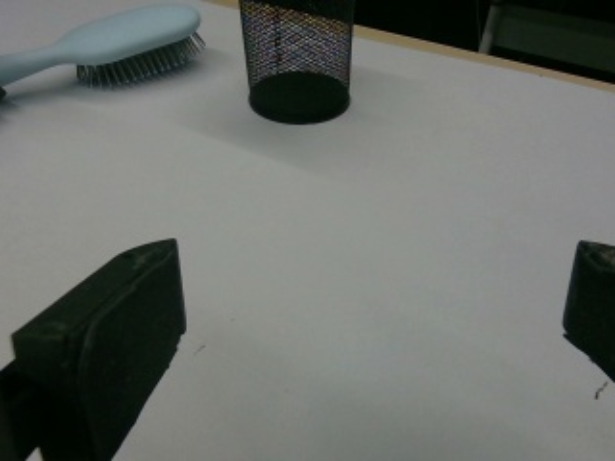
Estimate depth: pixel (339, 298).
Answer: About 19.9 cm from the camera.
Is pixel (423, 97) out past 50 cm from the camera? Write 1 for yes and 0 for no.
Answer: 0
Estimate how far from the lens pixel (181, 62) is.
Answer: Depth: 38.6 cm.
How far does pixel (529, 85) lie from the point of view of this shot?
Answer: Depth: 36.9 cm.
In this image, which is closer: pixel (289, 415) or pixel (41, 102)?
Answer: pixel (289, 415)
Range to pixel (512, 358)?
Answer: Estimated at 17.4 cm.
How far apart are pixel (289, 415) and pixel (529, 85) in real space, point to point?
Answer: Roughly 36.1 cm in a straight line.
